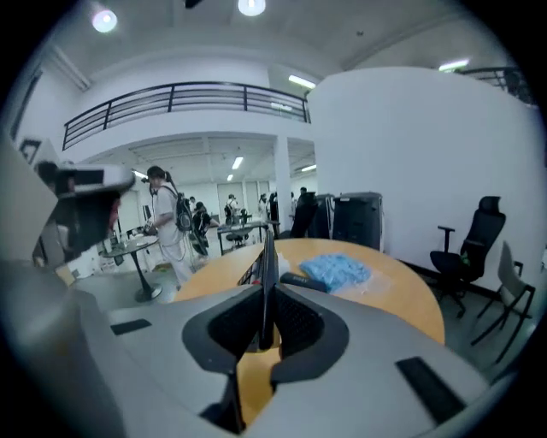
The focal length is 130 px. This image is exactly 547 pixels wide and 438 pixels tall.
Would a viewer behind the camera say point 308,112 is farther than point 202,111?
Yes

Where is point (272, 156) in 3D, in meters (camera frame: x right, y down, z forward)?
(-0.043, -2.071, 4.086)

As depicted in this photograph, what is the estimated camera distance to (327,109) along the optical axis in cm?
209.0

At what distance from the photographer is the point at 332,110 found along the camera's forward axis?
199.5cm

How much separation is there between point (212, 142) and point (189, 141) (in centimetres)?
52.2

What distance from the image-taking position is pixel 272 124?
2.278 m

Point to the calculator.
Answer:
[266, 274]

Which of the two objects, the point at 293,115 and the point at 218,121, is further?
the point at 293,115

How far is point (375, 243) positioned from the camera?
1.330 metres

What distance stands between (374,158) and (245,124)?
228.2cm

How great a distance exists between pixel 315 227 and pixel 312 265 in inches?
67.69

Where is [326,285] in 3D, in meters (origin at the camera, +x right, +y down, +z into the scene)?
(0.170, 0.212, 0.368)

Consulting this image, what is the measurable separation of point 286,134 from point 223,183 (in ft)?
11.697

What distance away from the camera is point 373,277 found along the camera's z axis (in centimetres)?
39.0

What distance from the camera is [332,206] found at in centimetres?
208.1

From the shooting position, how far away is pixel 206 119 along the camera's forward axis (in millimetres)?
1767

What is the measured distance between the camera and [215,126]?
6.092 ft
